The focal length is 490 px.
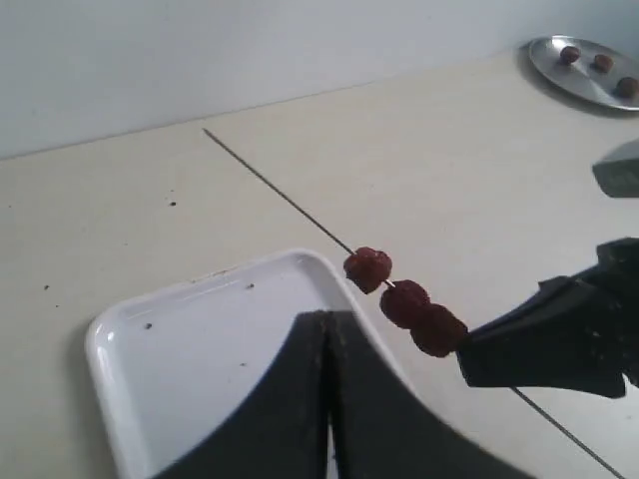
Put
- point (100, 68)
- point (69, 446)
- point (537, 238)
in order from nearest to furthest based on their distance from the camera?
point (69, 446) → point (100, 68) → point (537, 238)

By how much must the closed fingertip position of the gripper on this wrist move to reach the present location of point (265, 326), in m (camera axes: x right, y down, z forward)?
(-0.042, 0.053, 0.262)

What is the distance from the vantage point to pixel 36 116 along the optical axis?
1.492ft

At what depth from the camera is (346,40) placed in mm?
592

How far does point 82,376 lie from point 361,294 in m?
0.217

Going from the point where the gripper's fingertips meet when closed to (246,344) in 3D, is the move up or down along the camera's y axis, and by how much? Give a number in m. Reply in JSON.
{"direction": "down", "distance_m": 0.064}

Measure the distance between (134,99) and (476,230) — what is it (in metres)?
0.366

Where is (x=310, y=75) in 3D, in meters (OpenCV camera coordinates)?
(-0.009, -0.173, 0.598)

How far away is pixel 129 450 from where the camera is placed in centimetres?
30.7

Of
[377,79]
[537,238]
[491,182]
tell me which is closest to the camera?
[537,238]

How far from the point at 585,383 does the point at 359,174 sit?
1.188ft

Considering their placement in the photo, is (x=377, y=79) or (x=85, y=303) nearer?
(x=85, y=303)

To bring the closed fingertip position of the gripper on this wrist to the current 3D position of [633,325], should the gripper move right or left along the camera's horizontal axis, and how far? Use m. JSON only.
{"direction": "right", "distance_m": 0.114}

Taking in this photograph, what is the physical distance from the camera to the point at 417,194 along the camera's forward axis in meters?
0.517

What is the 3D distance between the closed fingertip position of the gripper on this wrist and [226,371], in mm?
255

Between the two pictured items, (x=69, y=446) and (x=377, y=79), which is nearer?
(x=69, y=446)

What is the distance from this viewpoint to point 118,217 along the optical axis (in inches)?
17.27

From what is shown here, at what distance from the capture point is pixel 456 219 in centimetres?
49.9

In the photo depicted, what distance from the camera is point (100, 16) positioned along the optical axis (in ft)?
1.390

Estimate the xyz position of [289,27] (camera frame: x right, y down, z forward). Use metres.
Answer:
(-0.031, -0.206, 0.535)

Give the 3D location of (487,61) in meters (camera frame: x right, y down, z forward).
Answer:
(0.255, -0.233, 0.740)

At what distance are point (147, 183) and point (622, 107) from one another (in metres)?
0.634

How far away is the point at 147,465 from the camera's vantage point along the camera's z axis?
12.05 inches

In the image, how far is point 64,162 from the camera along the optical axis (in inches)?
18.72

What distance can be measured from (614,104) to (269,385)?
30.08 inches

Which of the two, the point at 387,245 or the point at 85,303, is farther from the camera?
the point at 387,245

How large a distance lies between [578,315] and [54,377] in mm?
322
